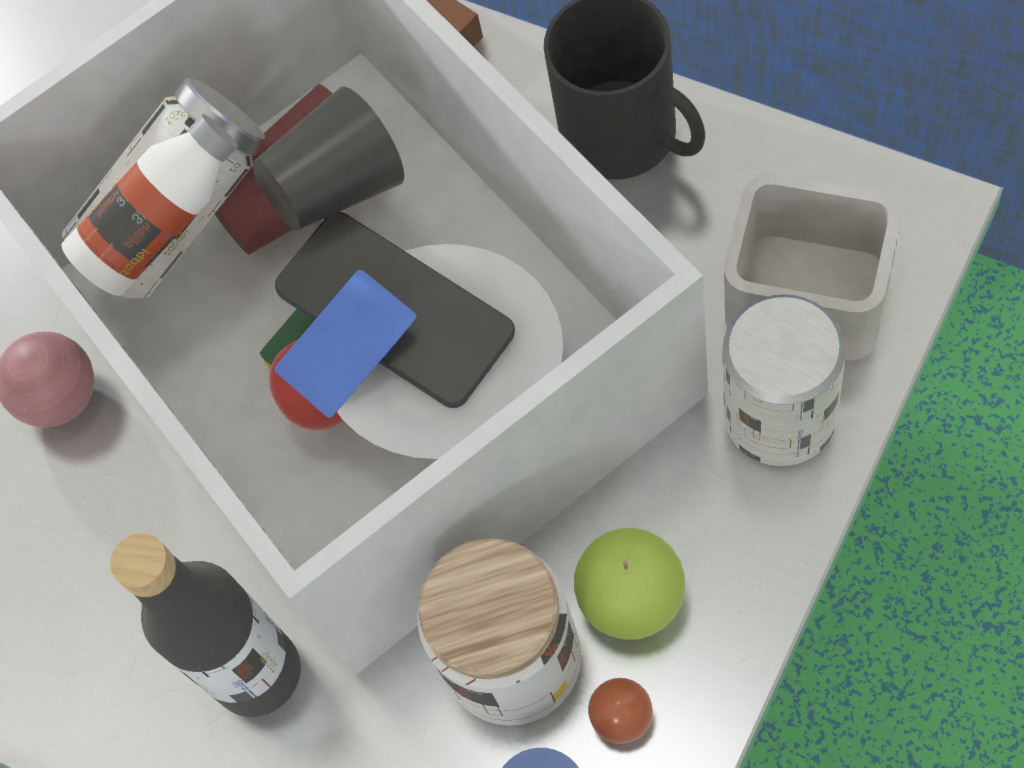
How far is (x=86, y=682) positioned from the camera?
1081 millimetres

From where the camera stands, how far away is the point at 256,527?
3.038ft

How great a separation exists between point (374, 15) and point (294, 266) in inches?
7.95

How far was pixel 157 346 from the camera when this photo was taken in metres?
1.175

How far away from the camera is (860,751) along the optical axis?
5.392 ft

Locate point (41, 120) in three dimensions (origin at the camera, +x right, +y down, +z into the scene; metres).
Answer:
(-0.312, -0.175, 1.089)

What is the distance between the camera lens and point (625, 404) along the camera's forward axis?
102.4 centimetres

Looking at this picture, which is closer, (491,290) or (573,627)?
(573,627)

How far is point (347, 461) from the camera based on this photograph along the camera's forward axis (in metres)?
1.119

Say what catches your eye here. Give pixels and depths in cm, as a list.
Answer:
- mug [612, 62]: 119.6 cm
- ball [620, 710]: 98.9 cm

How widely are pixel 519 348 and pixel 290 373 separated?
0.148m

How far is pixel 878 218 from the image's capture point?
42.82 inches

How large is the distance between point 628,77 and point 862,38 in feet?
1.600

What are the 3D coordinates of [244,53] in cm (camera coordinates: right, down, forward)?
(-19.1, -23.6, 117.2)

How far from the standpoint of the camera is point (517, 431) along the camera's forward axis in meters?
0.944

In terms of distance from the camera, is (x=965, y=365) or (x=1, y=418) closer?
(x=1, y=418)

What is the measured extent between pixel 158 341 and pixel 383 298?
213mm

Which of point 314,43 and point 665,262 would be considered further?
point 314,43
